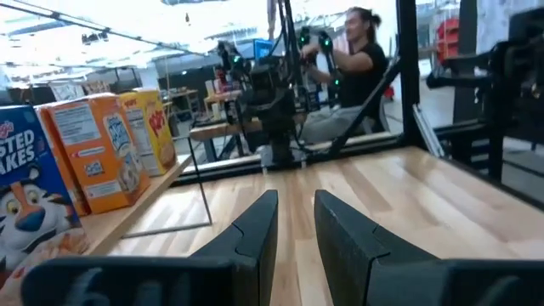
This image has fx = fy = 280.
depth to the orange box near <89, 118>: 11.0 inches.
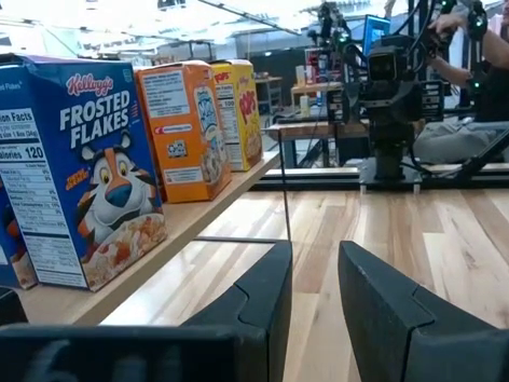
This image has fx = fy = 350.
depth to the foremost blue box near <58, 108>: 6.9 inches.
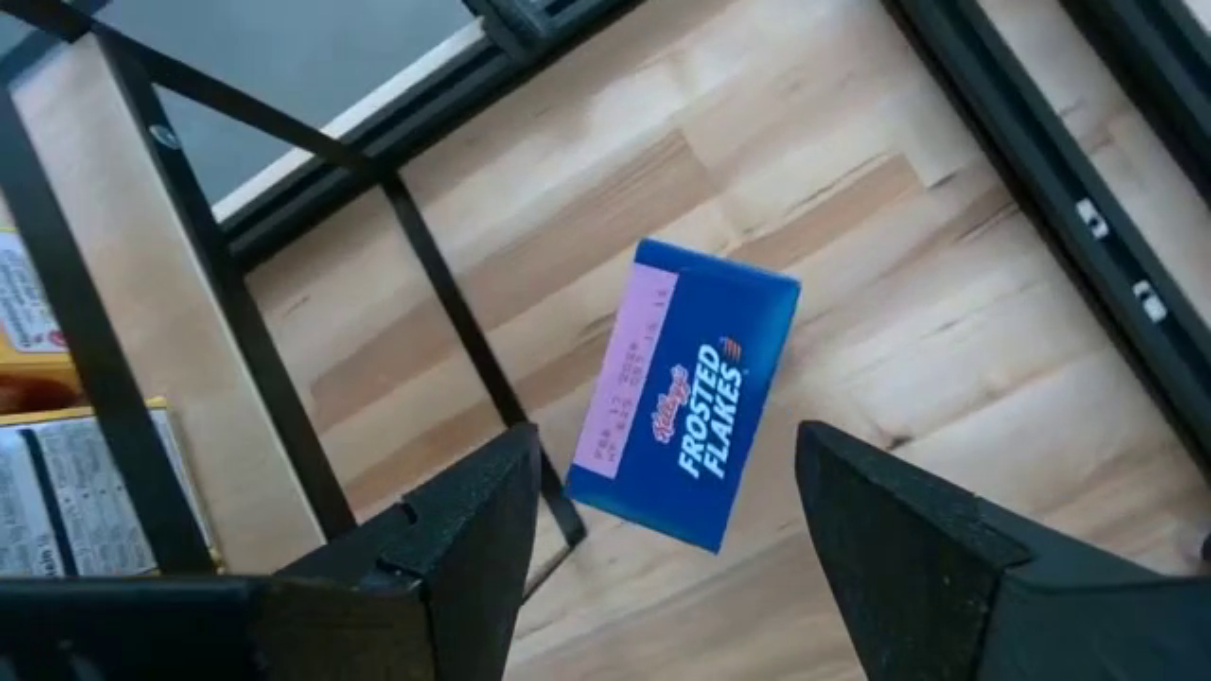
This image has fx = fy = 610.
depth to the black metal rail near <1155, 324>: 8.8 inches.
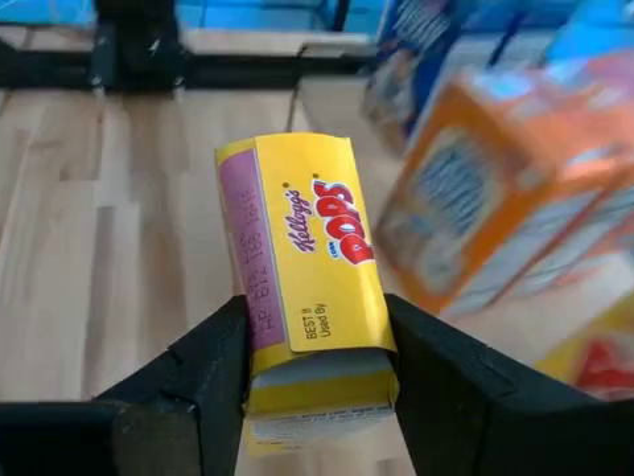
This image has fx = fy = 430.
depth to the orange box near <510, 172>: 6.9 inches.
